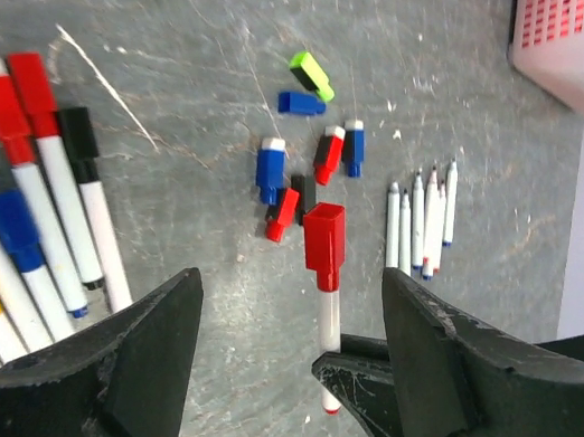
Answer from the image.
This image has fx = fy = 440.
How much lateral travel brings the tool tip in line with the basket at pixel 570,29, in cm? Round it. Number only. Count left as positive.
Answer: -28
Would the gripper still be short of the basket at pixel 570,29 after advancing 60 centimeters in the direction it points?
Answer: no
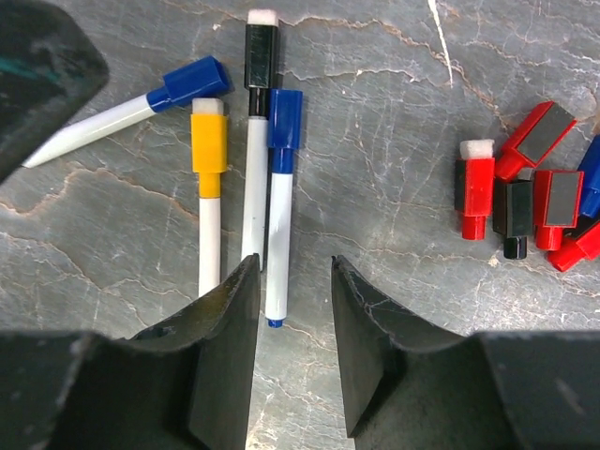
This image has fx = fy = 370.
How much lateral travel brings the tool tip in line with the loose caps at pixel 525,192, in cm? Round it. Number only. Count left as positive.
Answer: -9
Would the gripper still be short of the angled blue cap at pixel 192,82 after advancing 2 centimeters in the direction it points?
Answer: yes
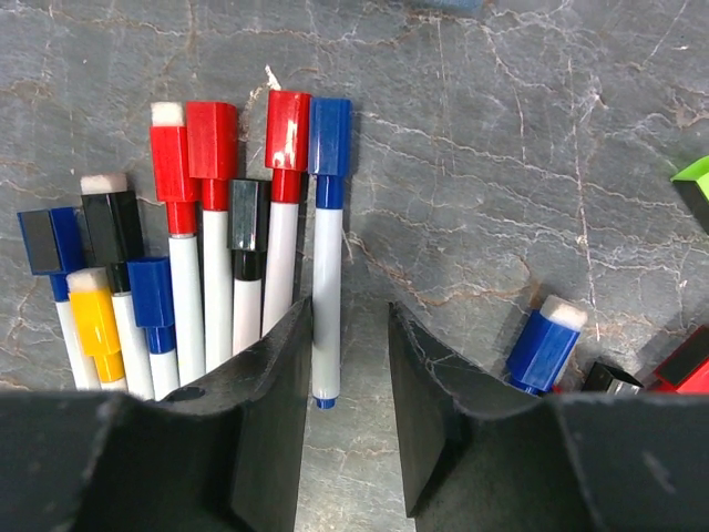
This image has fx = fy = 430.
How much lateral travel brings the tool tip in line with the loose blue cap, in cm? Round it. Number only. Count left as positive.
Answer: -6
